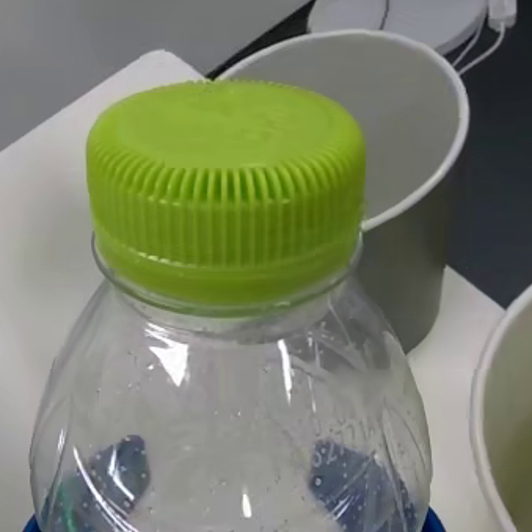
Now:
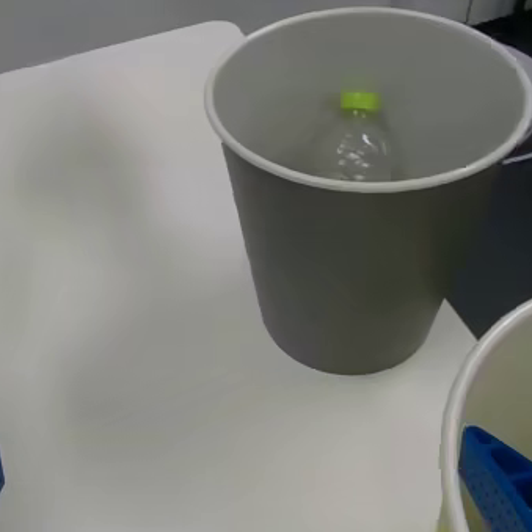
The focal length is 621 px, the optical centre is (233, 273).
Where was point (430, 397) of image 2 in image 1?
[460, 358]
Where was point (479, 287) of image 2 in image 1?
[477, 201]
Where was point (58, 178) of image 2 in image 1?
[61, 257]
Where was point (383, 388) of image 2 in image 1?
[416, 363]
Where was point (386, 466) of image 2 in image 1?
[440, 434]
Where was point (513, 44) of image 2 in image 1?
out of view
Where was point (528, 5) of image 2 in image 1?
out of view
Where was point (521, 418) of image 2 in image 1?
out of view
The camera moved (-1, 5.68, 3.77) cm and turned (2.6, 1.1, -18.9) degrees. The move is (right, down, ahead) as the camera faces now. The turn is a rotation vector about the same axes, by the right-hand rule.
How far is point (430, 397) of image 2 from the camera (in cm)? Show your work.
In image 1: (460, 358)
Lens distortion: small
Corrected for the turn = (460, 358) rotated by (-2.6, -1.1, 18.9) degrees = (405, 453)
Disparity in y = 453 − 397 = 56 px
Pixels from centre = 453 − 273 = 180 px
Depth = (focal length × move down − pixels from centre × move ahead) / disparity = (621 × 5.68 − 180 × 3.77) / 56 = (3527.28 − 678.6) / 56 = 2848.68 / 56 = 50.9 cm
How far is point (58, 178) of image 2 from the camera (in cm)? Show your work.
In image 1: (61, 257)
Lens distortion: small
Corrected for the turn = (61, 257) rotated by (-2.6, -1.1, 18.9) degrees = (59, 228)
Disparity in y = 228 − 178 = 50 px
Pixels from centre = 228 − 273 = -45 px
Depth = (focal length × move down − pixels from centre × move ahead) / disparity = (621 × 5.68 − (-45) × 3.77) / 50 = (3527.28 − (-169.65)) / 50 = 3696.93 / 50 = 73.9 cm
